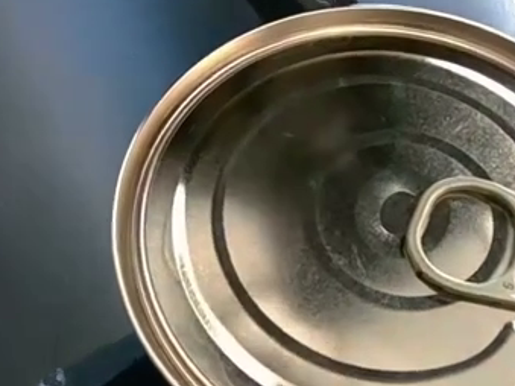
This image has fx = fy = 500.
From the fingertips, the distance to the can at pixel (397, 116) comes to 4.7 cm.
